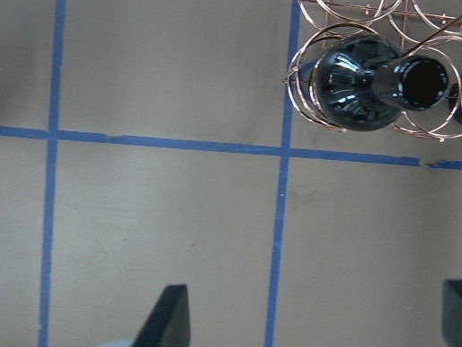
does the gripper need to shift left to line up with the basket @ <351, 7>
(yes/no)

no

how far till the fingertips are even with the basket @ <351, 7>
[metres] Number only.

0.310

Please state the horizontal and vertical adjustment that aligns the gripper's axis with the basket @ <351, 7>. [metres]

0.064 to the right, then 0.173 up

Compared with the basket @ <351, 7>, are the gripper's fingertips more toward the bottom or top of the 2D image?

bottom

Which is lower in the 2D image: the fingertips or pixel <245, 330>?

pixel <245, 330>

